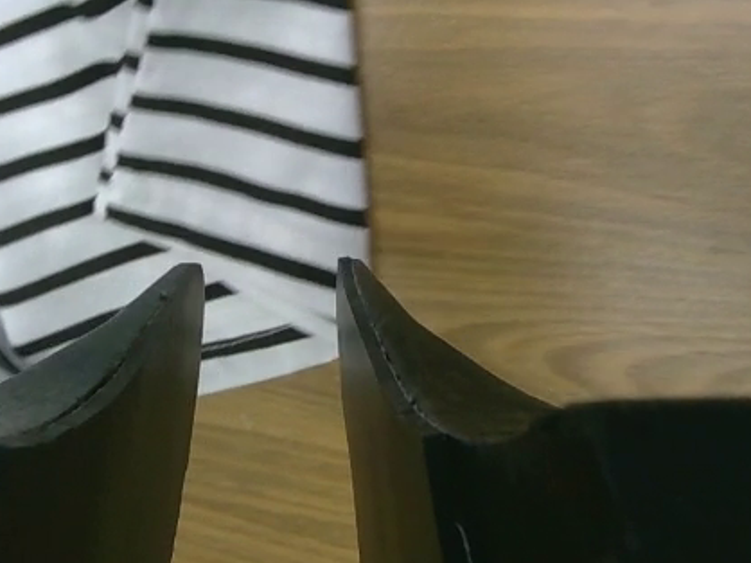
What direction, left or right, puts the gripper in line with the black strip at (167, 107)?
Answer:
left
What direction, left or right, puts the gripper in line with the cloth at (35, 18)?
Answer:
left
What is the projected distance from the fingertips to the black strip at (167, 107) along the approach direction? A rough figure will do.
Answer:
65 millimeters
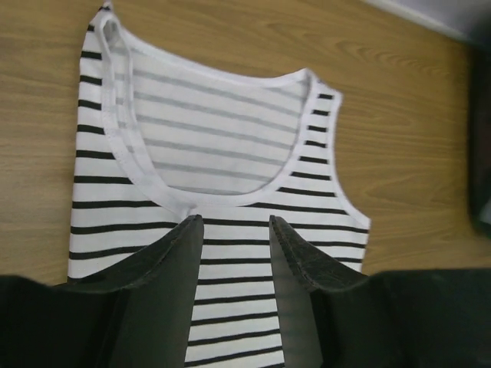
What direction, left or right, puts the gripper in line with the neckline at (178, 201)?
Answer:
left
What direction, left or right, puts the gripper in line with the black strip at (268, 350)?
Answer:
right
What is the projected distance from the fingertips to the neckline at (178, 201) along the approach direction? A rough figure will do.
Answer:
73 millimeters
